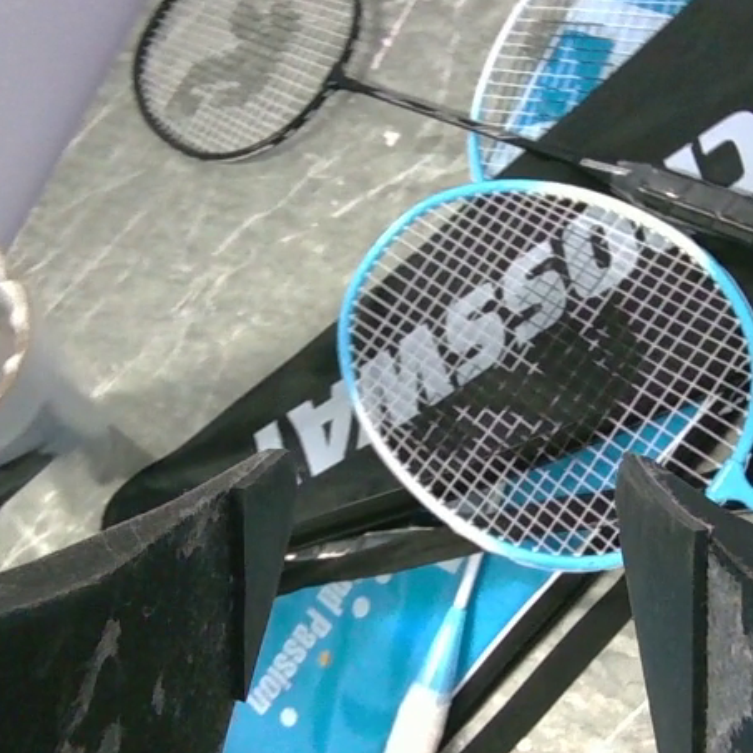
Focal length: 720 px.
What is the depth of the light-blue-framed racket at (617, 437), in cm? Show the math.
Actual span ≈ 19.7 cm
Edge pixels: (612, 567), (626, 205)
Span in the image = sqrt((626 - 612)^2 + (567 - 205)^2) = 362 px
Depth = focal length * actual span / span in the image = 720 * 19.7 / 362 = 39.2 cm
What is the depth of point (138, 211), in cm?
58.8
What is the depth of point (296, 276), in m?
0.514
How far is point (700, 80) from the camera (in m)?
0.415
